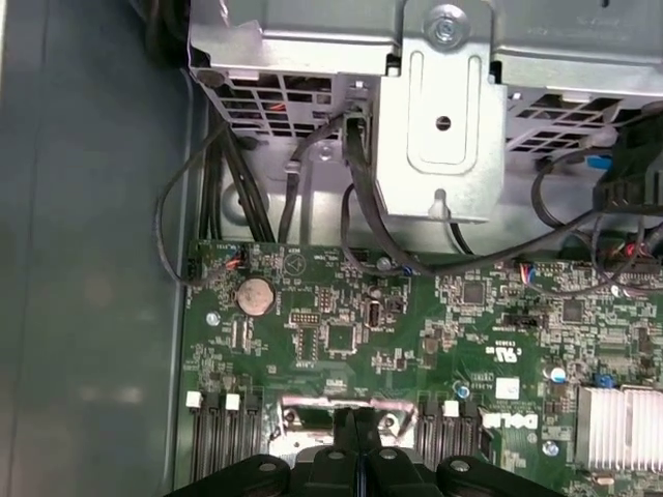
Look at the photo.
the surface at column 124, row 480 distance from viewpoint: 175 millimetres
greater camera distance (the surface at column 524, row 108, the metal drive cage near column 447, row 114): the surface at column 524, row 108
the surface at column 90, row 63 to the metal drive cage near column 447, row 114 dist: 124 millimetres
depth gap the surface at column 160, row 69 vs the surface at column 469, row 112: 33 millimetres
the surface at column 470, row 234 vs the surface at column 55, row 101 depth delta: 130 millimetres
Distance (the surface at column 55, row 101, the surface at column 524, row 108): 175 millimetres
